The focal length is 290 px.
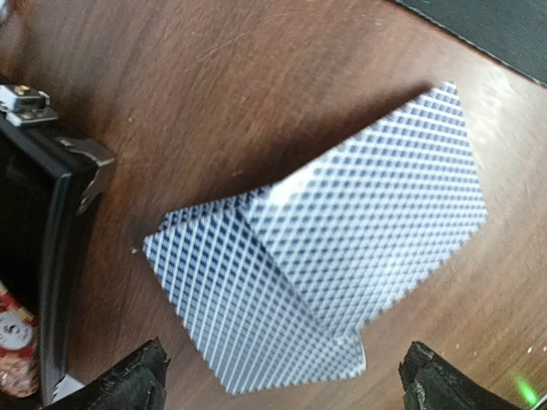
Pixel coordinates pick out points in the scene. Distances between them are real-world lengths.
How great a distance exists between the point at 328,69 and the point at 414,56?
0.107 ft

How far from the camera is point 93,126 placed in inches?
3.81

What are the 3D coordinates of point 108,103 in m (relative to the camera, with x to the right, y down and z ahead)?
(-0.068, -0.043, 0.094)

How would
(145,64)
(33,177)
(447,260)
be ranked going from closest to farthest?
(33,177) < (145,64) < (447,260)

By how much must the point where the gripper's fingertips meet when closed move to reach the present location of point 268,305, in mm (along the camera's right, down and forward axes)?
(-5, -21, 3)

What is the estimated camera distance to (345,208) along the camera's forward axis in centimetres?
8.6

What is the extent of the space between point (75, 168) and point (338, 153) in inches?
3.20

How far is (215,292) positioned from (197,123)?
0.196 ft

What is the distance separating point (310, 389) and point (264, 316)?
7.8 centimetres

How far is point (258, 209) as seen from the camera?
8.1cm

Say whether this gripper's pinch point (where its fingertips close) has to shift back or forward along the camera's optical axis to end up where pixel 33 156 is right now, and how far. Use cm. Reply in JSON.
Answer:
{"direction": "back", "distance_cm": 2.6}

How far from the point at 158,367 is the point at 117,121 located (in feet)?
0.307

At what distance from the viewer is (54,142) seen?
0.075 metres

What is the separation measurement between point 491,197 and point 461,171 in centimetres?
2.5

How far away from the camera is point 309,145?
3.86 inches

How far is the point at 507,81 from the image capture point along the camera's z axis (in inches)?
3.32

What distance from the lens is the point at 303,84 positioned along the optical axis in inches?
3.58

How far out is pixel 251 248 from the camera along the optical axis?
3.54 inches

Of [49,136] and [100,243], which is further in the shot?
[100,243]

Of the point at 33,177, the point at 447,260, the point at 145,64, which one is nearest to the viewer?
the point at 33,177

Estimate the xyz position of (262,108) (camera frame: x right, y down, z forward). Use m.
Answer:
(-0.006, -0.036, 0.094)

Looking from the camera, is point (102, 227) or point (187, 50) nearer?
point (187, 50)

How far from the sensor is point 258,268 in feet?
0.302

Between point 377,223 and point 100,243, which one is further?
point 100,243

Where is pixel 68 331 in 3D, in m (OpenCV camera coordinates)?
(-0.130, 0.072, 0.133)

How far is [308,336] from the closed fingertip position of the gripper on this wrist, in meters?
0.014

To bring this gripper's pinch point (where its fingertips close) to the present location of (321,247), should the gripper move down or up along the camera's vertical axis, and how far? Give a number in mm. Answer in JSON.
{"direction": "up", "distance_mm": 43}
